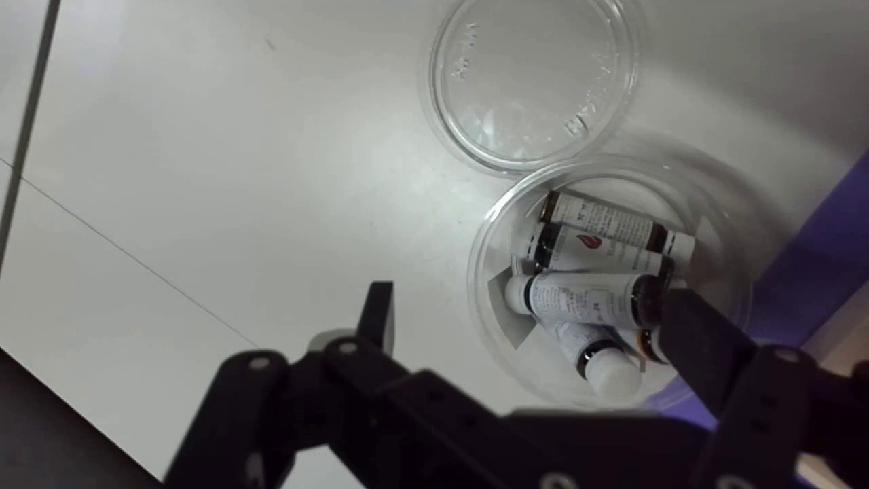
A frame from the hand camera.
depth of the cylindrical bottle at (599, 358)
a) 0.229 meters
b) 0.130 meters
a
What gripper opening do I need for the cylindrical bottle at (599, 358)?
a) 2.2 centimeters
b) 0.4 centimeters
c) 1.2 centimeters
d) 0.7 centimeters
a
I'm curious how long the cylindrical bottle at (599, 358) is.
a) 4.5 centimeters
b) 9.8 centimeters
a
